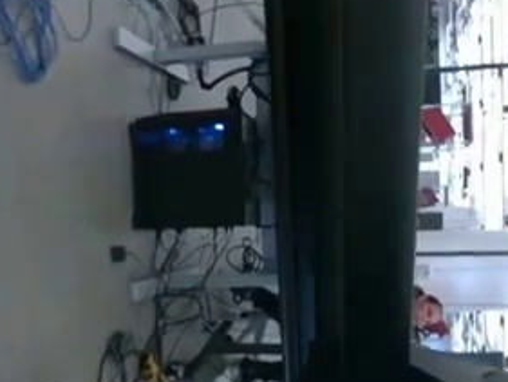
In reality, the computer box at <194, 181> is 0.51 m wide.
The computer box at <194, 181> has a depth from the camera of 2.36 m.
